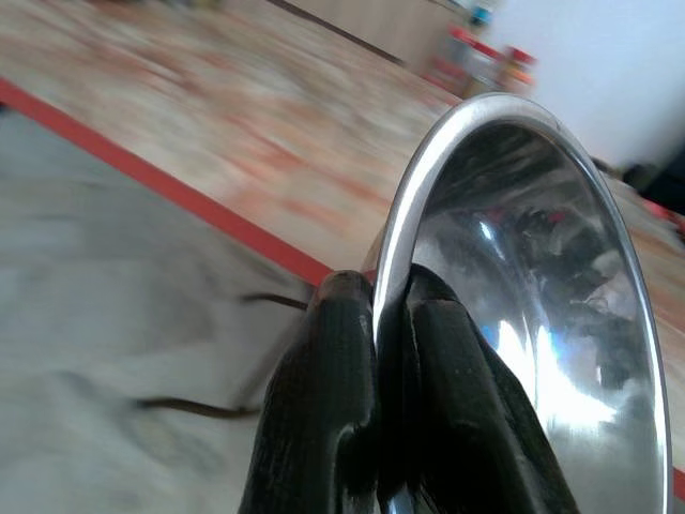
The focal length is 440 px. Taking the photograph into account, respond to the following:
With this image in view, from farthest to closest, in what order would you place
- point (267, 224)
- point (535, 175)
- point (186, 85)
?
point (186, 85) → point (267, 224) → point (535, 175)

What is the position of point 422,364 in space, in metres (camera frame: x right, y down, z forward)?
(0.011, 0.016, 0.065)

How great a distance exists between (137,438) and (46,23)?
75.9cm

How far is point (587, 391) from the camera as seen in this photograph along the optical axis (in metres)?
0.18

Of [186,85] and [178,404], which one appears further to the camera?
[178,404]

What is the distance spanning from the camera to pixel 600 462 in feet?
0.55

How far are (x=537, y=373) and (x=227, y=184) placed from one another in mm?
224

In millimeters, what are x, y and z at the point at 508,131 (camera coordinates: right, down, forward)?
(48, -37, 128)

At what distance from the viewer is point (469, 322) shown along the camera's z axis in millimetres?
71

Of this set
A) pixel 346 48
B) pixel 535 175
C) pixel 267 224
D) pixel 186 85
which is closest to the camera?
pixel 535 175

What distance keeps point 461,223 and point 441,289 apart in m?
0.08

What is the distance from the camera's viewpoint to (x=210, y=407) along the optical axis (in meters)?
0.97

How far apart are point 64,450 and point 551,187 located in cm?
96.7

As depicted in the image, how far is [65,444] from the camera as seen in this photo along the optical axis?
81.3cm

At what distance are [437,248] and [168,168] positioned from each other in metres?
0.20

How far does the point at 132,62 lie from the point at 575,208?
1.306 ft

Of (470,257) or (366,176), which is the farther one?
(366,176)

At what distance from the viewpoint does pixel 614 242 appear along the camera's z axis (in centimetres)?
17.1

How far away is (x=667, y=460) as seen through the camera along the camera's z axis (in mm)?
163

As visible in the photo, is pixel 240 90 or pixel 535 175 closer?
pixel 535 175

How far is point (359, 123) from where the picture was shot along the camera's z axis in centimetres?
55.6

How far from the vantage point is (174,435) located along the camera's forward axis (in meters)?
0.89

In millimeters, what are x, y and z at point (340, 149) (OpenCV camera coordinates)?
(-7, -113, 451)
